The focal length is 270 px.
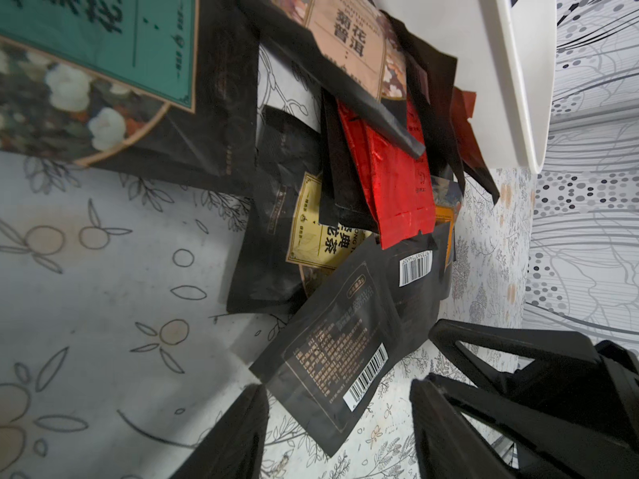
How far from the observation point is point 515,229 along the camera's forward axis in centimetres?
47.4

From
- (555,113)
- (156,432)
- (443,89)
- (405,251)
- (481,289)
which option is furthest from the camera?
(555,113)

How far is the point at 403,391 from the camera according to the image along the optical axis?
0.662 feet

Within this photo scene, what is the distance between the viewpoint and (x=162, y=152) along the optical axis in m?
0.08

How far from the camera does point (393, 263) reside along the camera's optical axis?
0.16m

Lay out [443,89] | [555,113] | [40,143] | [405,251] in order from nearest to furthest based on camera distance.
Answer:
[40,143]
[443,89]
[405,251]
[555,113]

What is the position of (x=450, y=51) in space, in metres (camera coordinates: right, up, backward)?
(0.074, 0.099, -0.149)

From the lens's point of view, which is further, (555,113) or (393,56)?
(555,113)

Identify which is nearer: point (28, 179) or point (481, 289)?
point (28, 179)

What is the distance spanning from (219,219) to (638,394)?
0.645ft

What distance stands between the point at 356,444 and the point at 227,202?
0.15 metres

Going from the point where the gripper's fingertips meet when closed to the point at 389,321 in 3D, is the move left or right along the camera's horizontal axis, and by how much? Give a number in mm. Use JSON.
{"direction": "right", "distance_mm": 37}

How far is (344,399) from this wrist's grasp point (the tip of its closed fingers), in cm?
4.7

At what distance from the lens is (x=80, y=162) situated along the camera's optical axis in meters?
0.07

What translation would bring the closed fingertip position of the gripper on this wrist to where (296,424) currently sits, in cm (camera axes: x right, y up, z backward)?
(-1.6, -3.1, -3.3)

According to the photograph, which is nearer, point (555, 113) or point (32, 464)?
point (32, 464)

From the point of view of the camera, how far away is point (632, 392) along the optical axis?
0.12 m

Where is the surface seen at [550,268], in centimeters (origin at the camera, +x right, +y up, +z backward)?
(56.1, -6.7, -62.1)

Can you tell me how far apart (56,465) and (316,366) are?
3.16 inches

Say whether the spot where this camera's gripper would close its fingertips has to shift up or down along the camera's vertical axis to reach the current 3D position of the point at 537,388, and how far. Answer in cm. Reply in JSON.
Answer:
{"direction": "down", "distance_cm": 3.0}

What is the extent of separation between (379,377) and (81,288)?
0.477 ft

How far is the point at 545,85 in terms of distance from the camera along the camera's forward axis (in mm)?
248

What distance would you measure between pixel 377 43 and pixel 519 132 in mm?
127

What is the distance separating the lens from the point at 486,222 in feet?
1.10

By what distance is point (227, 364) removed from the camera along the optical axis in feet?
0.34

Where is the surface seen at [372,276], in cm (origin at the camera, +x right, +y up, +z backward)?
(2.8, -1.8, -14.0)

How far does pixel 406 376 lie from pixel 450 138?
6.43 inches
